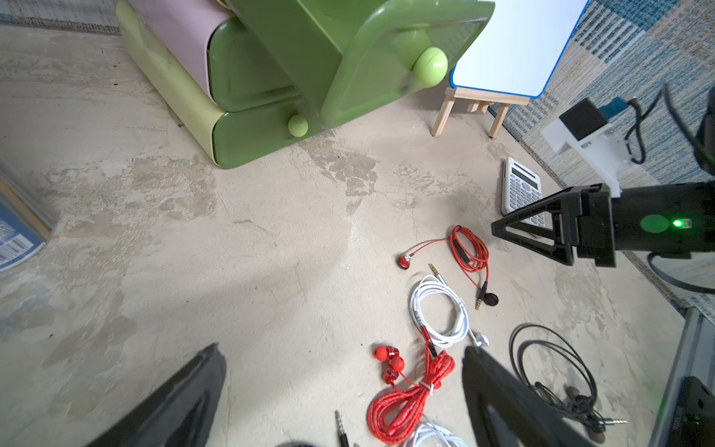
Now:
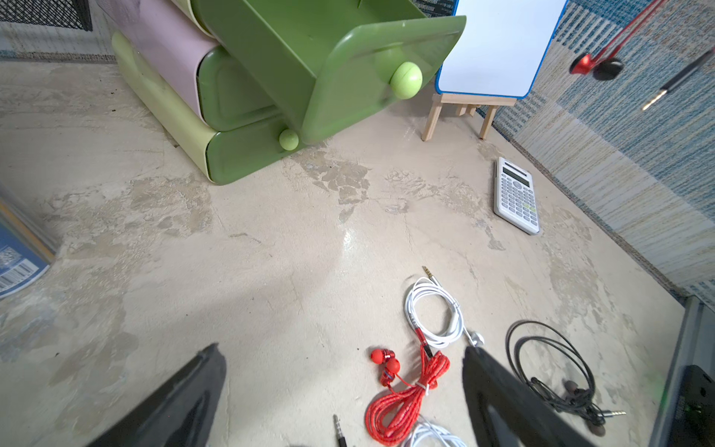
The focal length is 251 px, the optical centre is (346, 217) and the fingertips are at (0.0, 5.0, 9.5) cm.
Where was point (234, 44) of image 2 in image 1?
[251, 15]
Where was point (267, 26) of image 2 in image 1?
out of view
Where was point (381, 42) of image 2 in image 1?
[413, 21]
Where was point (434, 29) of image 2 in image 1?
[464, 13]
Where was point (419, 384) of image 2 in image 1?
[423, 383]
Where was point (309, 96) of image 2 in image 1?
[333, 75]
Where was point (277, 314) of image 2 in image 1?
[280, 305]
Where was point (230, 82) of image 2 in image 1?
[241, 60]
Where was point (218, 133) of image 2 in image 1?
[226, 113]
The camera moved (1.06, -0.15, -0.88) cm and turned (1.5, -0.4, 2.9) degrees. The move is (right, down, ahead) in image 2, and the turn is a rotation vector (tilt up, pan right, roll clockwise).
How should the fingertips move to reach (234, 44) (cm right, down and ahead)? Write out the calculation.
Same point in image 1: (251, 15)
Lens distortion: small
Corrected for the turn = (251, 15) rotated by (-1.5, 0.4, -2.9) degrees = (245, 31)
Parallax in y = 31 - 44 = -13 px
Pixels from centre = 31 - 217 = -186 px
Depth = (focal length * move down - pixels from centre * move ahead) / parallax = (251 * (-0.15) - (-186) * (-0.88)) / (-13) = (-37.65 - 163.68) / (-13) = -201.33 / (-13) = 15.5 cm
Right of the camera ≈ -6.9 cm
Down from the camera ≈ -10.0 cm
From the fingertips = (right, down, depth) - fingertips = (-6.9, -10.0, 15.5) - (0.0, 5.0, 9.5) = (-6.9, -15.0, 6.0) cm
If I closed now, would that point be between the fingertips? no
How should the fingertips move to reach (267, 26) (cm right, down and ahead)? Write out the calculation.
Same point in image 1: out of view, so can't triangulate
Estimated depth ≈ 13.3 cm
Right of the camera ≈ -4.1 cm
Down from the camera ≈ -9.5 cm
From the fingertips = (right, down, depth) - fingertips = (-4.1, -9.5, 13.3) - (0.0, 5.0, 9.5) = (-4.1, -14.5, 3.8) cm
If I closed now, would that point be between the fingertips? no
